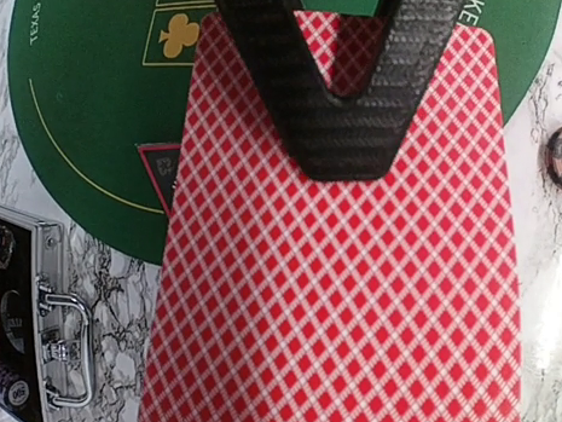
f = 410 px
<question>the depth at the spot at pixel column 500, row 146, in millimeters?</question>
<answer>approximately 65 mm</answer>
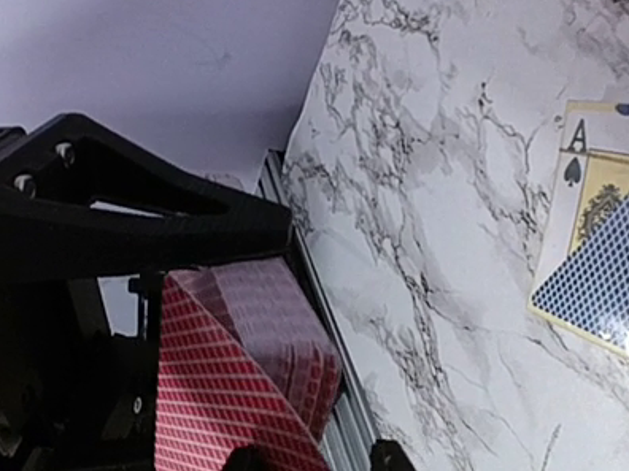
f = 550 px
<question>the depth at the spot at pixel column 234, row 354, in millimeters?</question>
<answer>approximately 100 mm</answer>
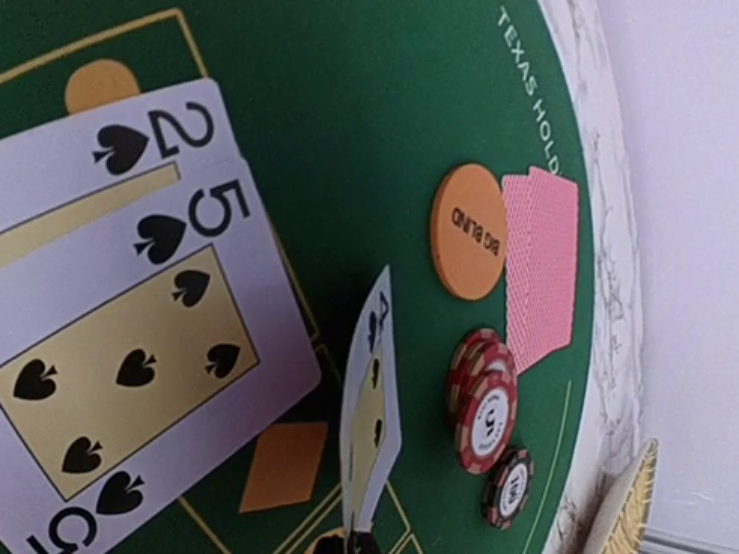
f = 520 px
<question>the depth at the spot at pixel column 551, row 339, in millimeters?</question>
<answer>approximately 253 mm</answer>
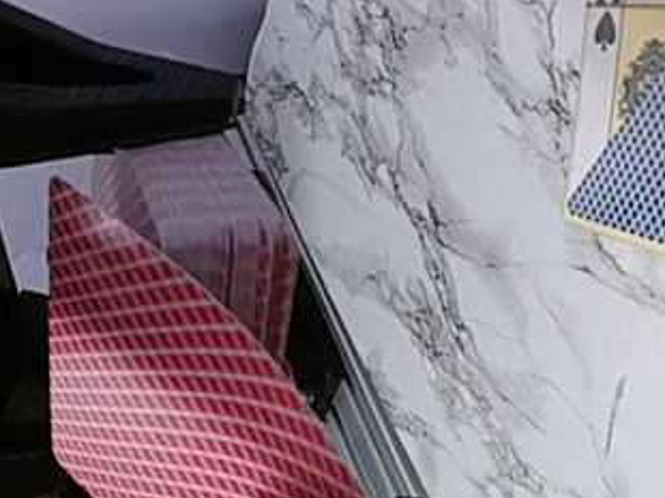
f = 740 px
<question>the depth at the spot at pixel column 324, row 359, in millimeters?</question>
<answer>approximately 440 mm</answer>
